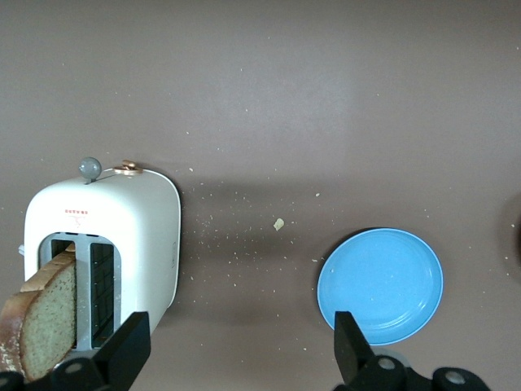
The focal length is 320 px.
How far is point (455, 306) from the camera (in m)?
0.525
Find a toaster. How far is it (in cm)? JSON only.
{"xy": [118, 213], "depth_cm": 32.9}
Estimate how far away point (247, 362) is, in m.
0.542
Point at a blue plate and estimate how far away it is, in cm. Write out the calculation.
Position in the image: (383, 276)
Endpoints: (326, 261), (436, 308)
Span in pixels = sqrt((436 - 326)^2 + (308 - 261)^2) = 120 px
Physical span ≈ 19.3 cm
Distance = focal length * physical span / span in pixels = 320 * 19.3 / 120 = 51.5 cm
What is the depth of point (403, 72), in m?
0.457
